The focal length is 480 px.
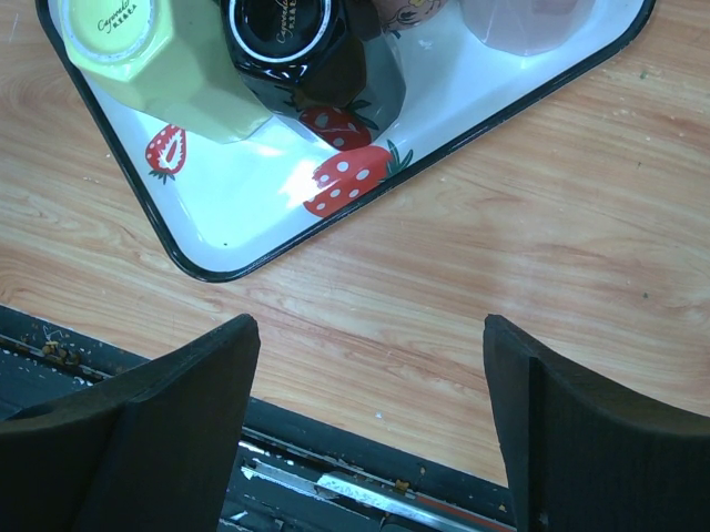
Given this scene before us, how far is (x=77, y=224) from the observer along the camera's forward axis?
1.237 ft

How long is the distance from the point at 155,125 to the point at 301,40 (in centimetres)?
18.6

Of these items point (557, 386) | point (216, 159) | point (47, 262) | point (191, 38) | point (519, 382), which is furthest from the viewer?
point (47, 262)

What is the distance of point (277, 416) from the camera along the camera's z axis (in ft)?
1.163

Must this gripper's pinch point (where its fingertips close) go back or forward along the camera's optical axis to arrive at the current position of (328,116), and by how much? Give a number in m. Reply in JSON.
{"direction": "forward", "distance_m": 0.100}

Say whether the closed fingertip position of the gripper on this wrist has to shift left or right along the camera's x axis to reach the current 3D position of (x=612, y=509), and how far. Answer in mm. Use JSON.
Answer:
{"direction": "right", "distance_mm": 30}

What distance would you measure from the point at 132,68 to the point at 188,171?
0.121m

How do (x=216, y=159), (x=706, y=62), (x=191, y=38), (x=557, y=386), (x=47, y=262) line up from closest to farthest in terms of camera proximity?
(x=557, y=386)
(x=191, y=38)
(x=706, y=62)
(x=216, y=159)
(x=47, y=262)

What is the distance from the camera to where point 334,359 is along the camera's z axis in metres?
0.337

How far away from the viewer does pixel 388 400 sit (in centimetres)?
33.0

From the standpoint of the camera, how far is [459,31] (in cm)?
29.7

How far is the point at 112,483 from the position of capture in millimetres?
73

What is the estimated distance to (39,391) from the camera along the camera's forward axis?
396 millimetres

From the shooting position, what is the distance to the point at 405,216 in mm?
318

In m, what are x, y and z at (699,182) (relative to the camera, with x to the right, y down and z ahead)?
(0.210, -0.051, 0.274)

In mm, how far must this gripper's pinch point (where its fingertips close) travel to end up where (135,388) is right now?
74

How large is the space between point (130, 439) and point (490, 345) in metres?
0.095

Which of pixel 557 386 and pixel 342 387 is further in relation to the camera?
pixel 342 387

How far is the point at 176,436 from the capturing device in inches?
3.73

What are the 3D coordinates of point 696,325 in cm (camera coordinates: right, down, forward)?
(21.2, 3.7, 28.0)

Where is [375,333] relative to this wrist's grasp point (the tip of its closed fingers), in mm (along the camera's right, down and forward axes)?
(10, 28, 180)

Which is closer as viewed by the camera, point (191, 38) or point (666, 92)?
point (191, 38)

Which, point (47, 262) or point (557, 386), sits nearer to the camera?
point (557, 386)

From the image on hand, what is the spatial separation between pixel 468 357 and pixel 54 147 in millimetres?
345

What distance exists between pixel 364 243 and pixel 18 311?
29.0 centimetres

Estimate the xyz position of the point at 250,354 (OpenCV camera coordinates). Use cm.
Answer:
(-3.0, 2.6, 14.1)

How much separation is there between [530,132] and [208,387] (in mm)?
261
